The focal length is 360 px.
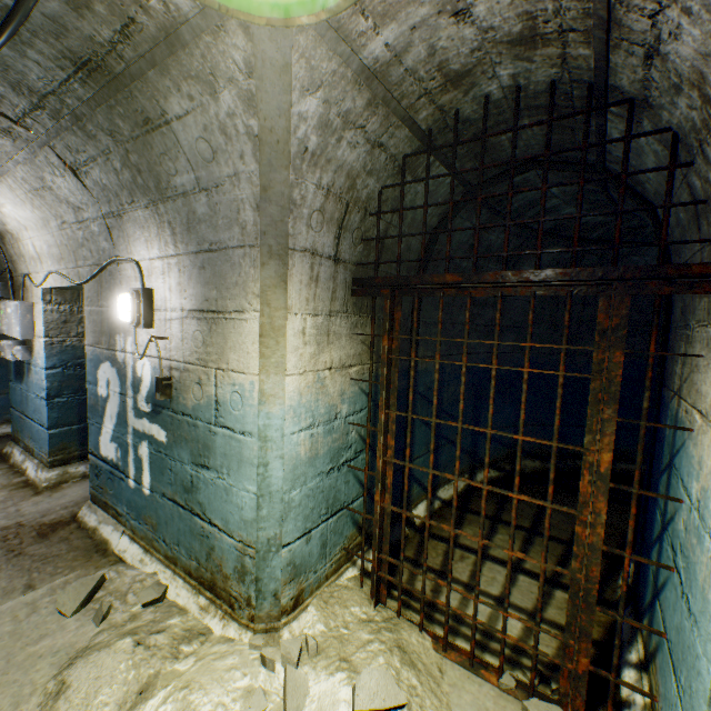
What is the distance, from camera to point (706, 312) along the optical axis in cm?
143

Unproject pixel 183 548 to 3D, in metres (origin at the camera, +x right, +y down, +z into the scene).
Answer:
(-1.15, 1.29, 2.38)

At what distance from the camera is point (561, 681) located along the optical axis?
1747 mm

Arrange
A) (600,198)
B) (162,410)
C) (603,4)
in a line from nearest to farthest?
(603,4)
(162,410)
(600,198)

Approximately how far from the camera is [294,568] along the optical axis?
6.86 feet

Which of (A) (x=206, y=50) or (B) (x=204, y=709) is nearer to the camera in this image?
(A) (x=206, y=50)

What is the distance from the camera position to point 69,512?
3.36m

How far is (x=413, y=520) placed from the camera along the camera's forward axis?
3307mm

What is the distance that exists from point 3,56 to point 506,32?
225 cm

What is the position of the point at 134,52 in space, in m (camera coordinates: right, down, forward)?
(-0.92, -1.27, 1.49)

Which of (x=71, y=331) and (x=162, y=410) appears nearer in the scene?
(x=162, y=410)

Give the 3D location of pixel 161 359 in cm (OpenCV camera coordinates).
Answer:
(-122, 2, 224)

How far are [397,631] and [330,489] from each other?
0.88 metres

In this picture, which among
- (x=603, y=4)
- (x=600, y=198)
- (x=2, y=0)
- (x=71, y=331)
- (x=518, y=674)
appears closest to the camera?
(x=603, y=4)

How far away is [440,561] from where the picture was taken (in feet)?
9.43

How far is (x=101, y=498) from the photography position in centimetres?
312

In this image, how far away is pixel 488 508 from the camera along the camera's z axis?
12.3 ft

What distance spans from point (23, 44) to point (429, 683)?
3605 millimetres

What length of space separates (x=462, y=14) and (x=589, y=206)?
2.66 meters

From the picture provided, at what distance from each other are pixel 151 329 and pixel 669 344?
3288 millimetres

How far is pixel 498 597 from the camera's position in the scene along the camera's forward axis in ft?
8.27

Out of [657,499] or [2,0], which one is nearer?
[2,0]

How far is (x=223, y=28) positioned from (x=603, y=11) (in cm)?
129
